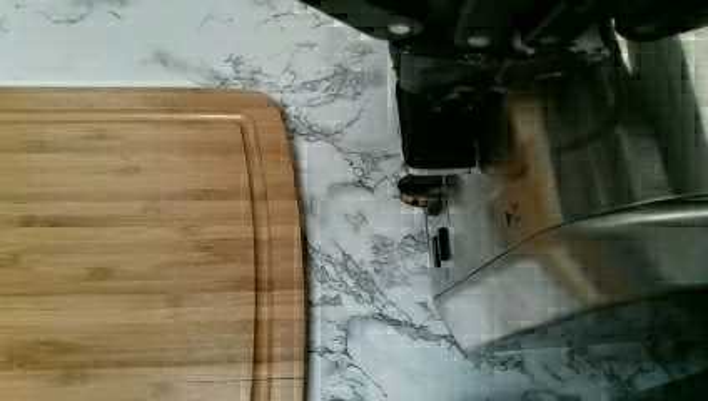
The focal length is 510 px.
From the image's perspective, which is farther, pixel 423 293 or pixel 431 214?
pixel 423 293

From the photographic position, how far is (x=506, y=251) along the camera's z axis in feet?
0.564

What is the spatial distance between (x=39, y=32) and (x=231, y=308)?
231 mm

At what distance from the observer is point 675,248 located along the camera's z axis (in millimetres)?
134

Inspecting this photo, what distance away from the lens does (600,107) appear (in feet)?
0.473

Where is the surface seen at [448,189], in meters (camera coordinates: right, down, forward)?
(0.040, -0.003, 0.235)

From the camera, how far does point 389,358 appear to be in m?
0.285

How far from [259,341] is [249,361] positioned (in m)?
0.011

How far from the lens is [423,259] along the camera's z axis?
1.002ft

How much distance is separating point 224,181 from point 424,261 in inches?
4.94

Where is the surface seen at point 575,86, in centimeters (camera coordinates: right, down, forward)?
(6.1, -3.1, 14.9)

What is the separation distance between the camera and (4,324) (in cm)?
26.1

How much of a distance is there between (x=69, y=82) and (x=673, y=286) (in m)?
0.343

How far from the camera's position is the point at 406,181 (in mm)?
255

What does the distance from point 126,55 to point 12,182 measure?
107mm

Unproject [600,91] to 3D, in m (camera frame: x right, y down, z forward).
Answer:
(0.067, -0.029, 0.144)

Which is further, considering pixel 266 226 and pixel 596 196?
pixel 266 226

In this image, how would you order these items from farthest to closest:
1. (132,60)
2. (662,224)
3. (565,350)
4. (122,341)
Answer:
(132,60) → (565,350) → (122,341) → (662,224)

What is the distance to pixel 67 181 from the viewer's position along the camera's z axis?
28.8cm

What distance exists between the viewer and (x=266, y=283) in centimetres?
27.8

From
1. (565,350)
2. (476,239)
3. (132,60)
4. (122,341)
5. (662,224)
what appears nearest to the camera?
(662,224)

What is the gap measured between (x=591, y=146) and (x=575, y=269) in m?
0.036

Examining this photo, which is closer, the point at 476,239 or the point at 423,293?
the point at 476,239
